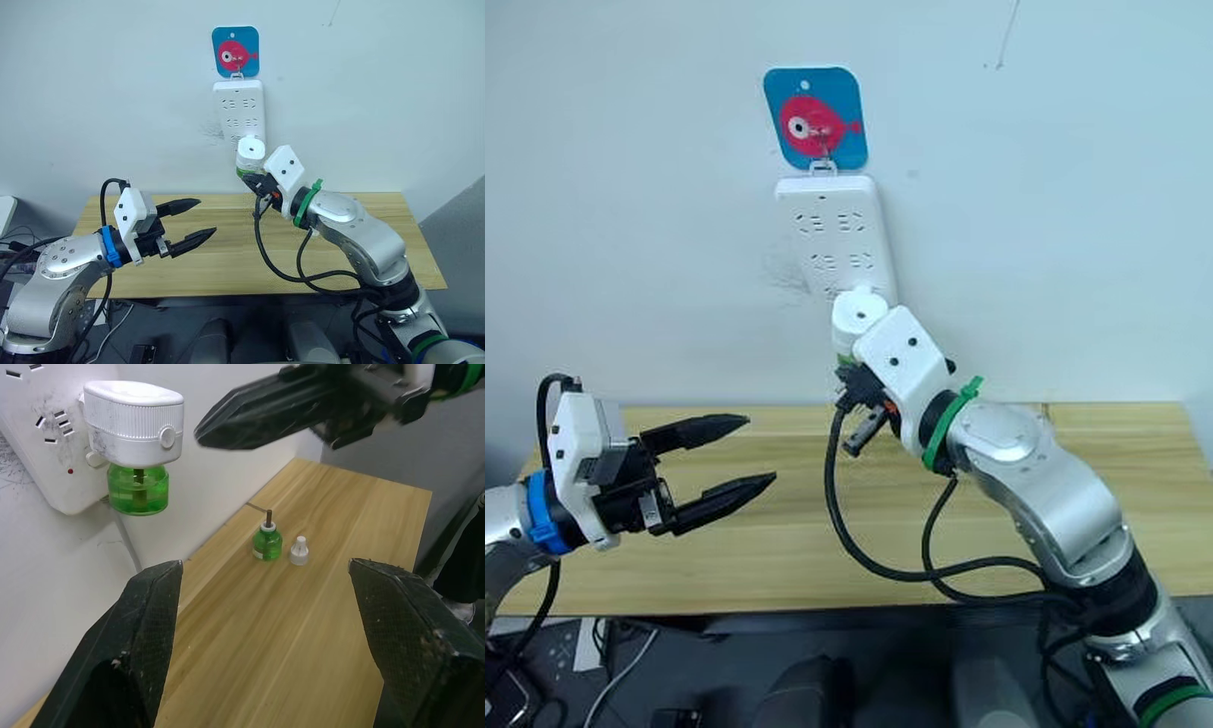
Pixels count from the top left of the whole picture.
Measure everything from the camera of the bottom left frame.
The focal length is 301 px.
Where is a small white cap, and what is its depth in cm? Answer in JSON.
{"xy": [299, 551], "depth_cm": 42.0}
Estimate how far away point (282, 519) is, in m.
0.504
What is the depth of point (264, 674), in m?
0.312
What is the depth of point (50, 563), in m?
0.249
